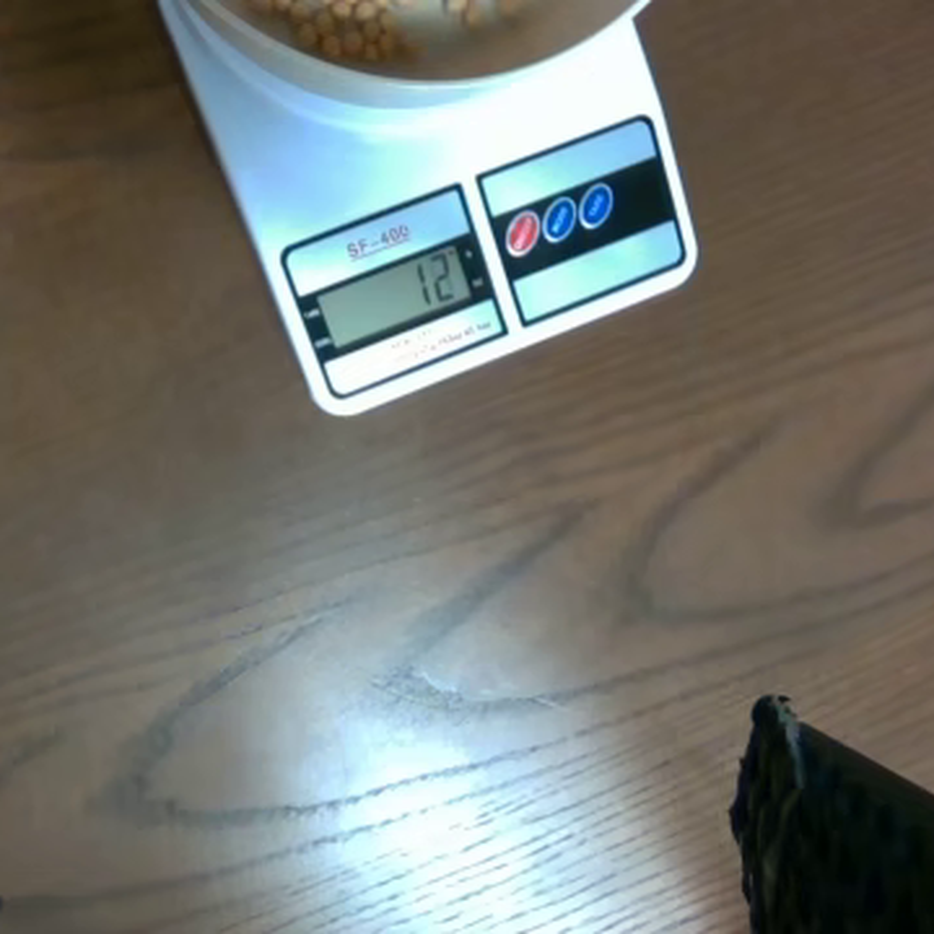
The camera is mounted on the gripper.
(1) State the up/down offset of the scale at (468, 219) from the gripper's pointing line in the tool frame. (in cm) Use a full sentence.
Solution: Seen from the wrist camera, the scale at (468, 219) sits off the gripper axis vertically, at 2.1 cm up.
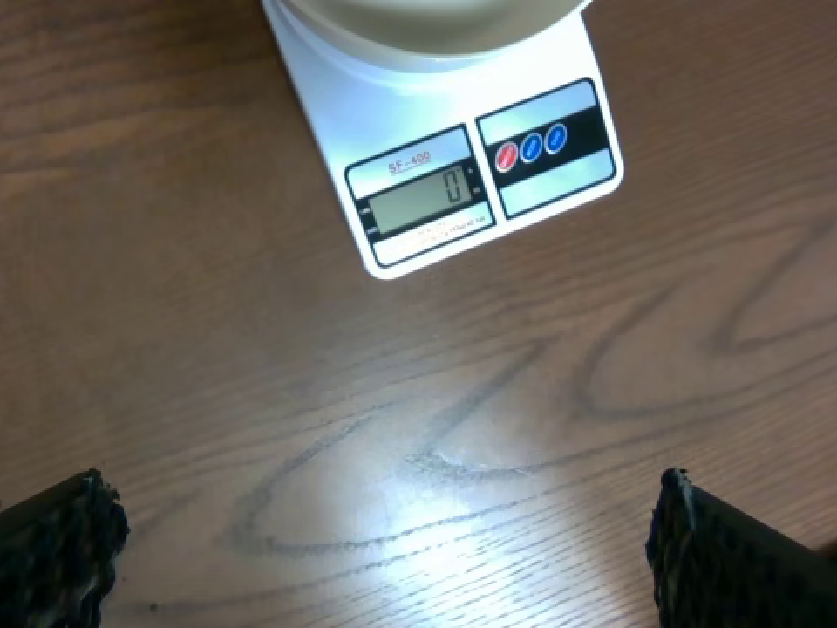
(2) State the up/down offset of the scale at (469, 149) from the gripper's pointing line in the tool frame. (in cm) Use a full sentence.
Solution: Seen from the wrist camera, the scale at (469, 149) sits off the gripper axis vertically, at 2.0 cm up.
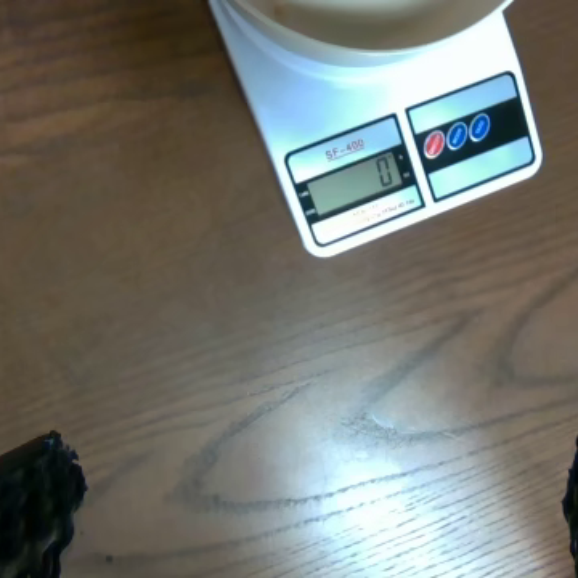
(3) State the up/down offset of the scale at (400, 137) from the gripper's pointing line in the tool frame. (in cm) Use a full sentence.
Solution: Seen from the wrist camera, the scale at (400, 137) sits off the gripper axis vertically, at 2.0 cm up.
